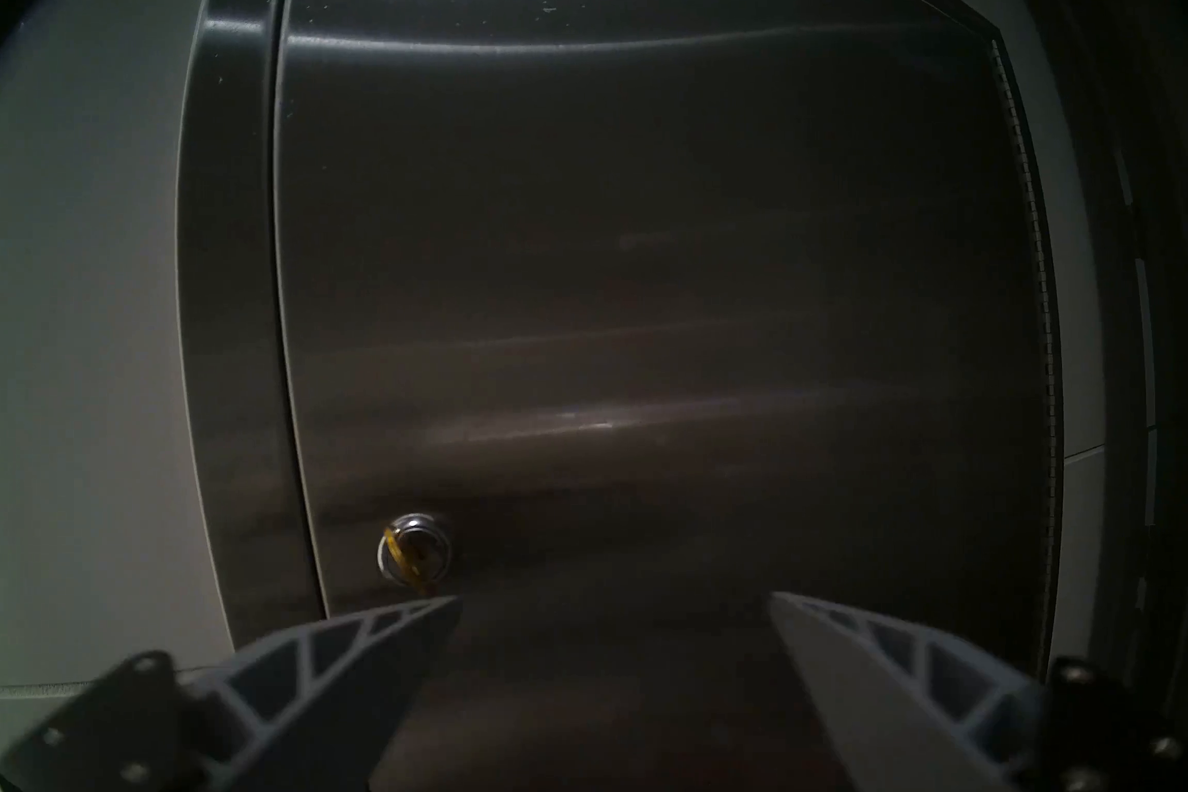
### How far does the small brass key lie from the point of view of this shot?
About 13.5 cm from the camera.

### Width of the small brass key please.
Maybe 2.0 cm.

